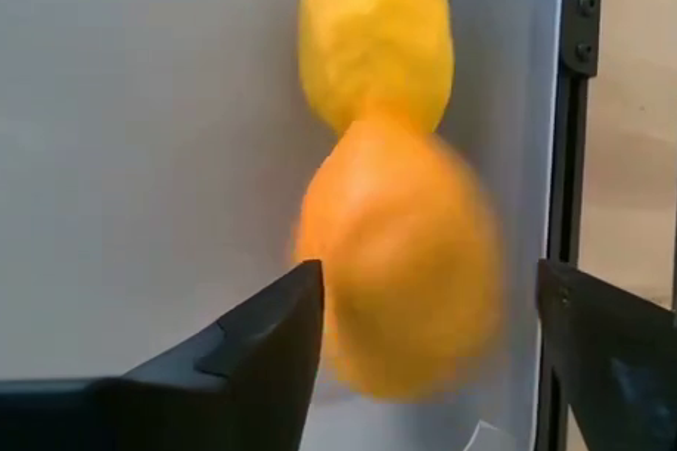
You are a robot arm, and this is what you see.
Left/right offset of the orange-yellow fruit at (396, 229) with respect to the end effector? Give it in centimeters.
1.0 centimeters to the left
How far should I advance the hand so its fingertips are level with the orange-yellow fruit at (396, 229)?
Options: 1.9 centimeters | 4.1 centimeters
1.9 centimeters
